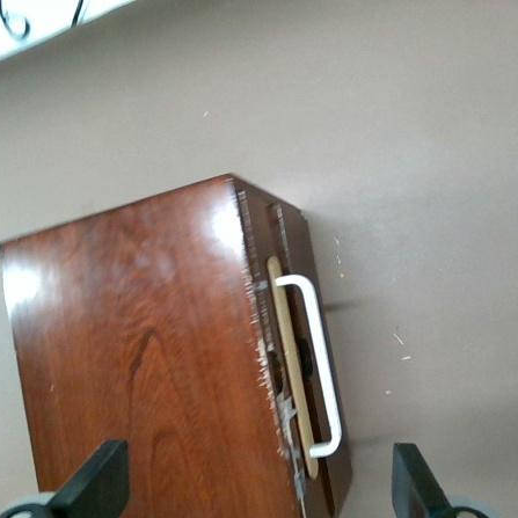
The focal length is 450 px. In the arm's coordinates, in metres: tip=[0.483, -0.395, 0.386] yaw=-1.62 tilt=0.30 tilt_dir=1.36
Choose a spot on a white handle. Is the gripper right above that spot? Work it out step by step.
White handle: pixel (323, 449)
Going straight down, the gripper lands at: (379, 320)
Gap right in the image ≈ -0.031 m
Gap up in the image ≈ -0.096 m
Image right, in the arm's axes = (cos(yaw), sin(yaw)) = (cos(-1.62), sin(-1.62)) = (-0.049, -0.999)
Image up, in the arm's axes = (-sin(yaw), cos(yaw)) = (0.999, -0.049)
Move = gap right × image right + gap up × image up = -0.031 × (-0.049, -0.999) + (-0.096) × (0.999, -0.049) = (-0.094, 0.036) m
Goal = tip + move = (0.483, -0.395) + (-0.094, 0.036) = (0.389, -0.359) m
Length of the move = √((-0.094)² + 0.036²) = 0.101 m
Lined up (within 0.02 m)? 0.101 ≥ 0.02, so no
